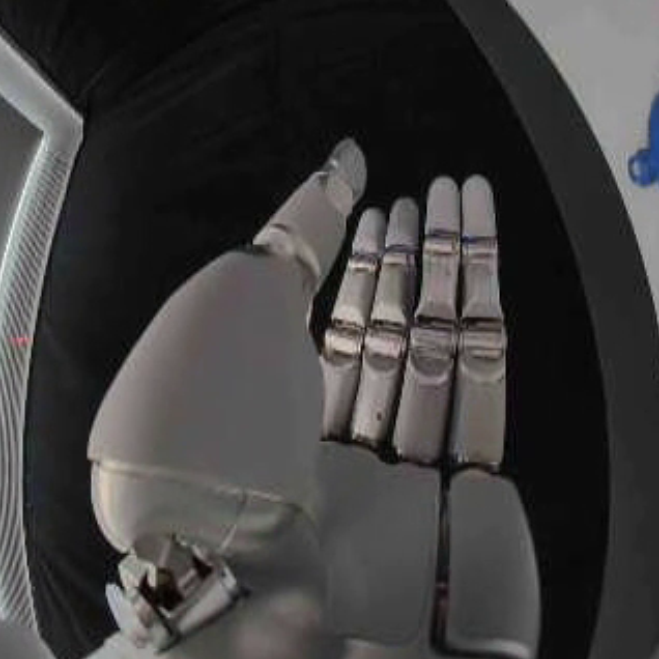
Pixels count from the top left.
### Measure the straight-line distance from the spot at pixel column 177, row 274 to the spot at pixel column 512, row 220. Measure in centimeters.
88.3 cm

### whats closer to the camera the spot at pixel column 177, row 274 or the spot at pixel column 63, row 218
the spot at pixel column 177, row 274

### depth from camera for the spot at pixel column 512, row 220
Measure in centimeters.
55.6 cm

